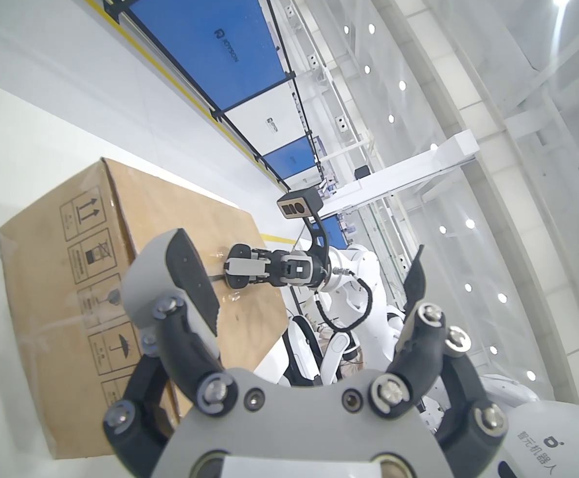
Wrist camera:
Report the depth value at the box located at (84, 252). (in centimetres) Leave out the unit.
19.5
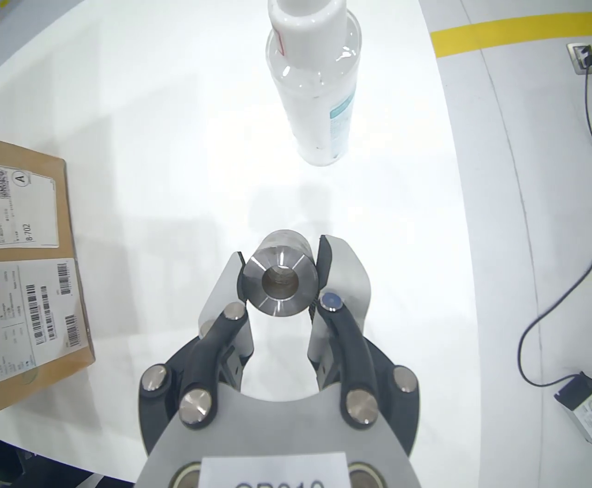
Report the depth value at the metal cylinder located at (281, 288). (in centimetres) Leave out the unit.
10.3
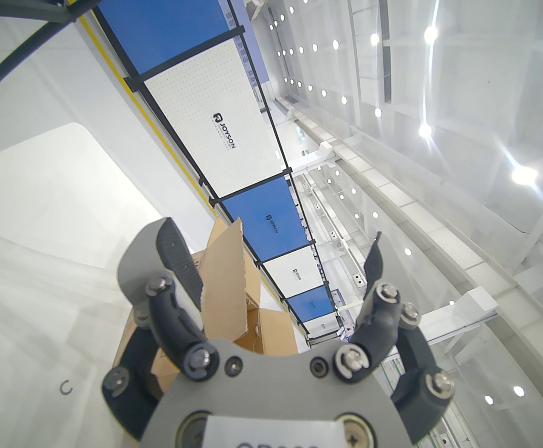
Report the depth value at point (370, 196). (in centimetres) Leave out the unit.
671.4
